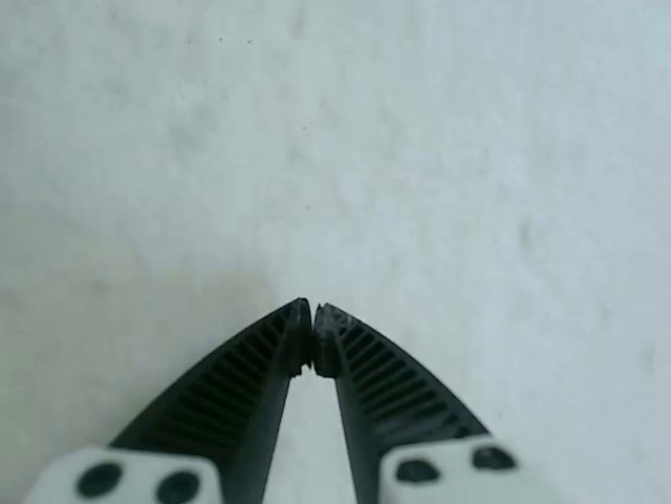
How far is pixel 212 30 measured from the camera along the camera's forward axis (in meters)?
0.180

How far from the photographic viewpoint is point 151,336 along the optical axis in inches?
6.14

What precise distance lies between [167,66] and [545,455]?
20.8 cm

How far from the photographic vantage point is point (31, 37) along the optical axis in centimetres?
16.1

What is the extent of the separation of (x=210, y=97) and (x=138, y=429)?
127 millimetres

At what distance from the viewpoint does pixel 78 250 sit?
154 mm

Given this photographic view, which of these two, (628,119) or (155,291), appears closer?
(155,291)

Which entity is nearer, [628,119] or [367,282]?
[367,282]

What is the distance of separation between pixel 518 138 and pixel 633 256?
7.8 centimetres

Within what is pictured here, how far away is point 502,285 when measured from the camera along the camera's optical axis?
0.198m

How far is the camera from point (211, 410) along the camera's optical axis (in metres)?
0.093

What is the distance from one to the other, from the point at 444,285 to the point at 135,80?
0.451 feet

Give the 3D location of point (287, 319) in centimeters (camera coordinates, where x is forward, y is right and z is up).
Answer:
(12.5, -1.5, -1.8)

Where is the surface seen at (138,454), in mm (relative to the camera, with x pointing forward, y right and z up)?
(78, -34, -33)

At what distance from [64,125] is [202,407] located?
11.9 cm

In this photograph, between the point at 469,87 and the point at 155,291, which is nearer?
the point at 155,291

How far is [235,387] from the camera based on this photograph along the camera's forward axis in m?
0.099

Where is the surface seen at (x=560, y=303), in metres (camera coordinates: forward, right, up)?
(0.204, 0.092, -0.022)

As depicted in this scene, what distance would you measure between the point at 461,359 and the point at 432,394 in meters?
0.095

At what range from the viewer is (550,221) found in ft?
0.689

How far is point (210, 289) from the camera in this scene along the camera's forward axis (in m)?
0.164
